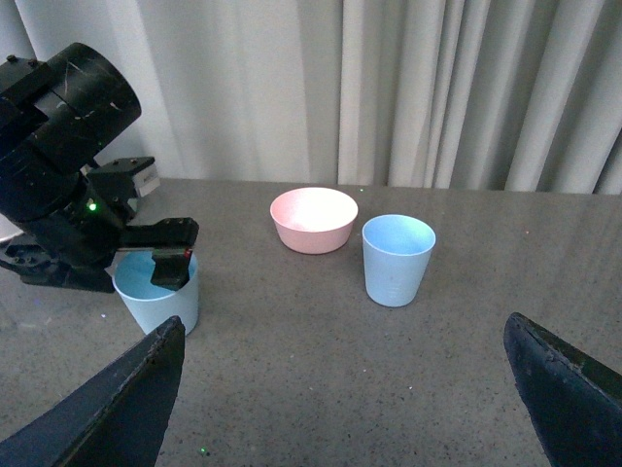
- Can you tell how far point (510, 51) is from the camera? Give it in m. Format: JSON
- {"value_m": 0.554}
- Depth comparison between point (114, 22) and point (561, 442): which is farther? Format: JSON
- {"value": "point (114, 22)"}
- What's the straight distance from point (561, 442) over to point (114, 22)? Give it in m. Format: JSON
- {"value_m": 0.730}
- in the picture how much farther away point (136, 17) is than point (555, 347)
Give it in m. Format: JSON
- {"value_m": 0.495}
- Less than 0.27 meters from the camera: is that where point (513, 138) is? Format: JSON
- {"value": false}
- How far are point (509, 429) and point (510, 51) from each other? Give it in m. Format: JSON
- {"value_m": 0.505}
- i need the depth for point (509, 429)
Give it in m. Format: JSON
- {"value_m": 0.320}
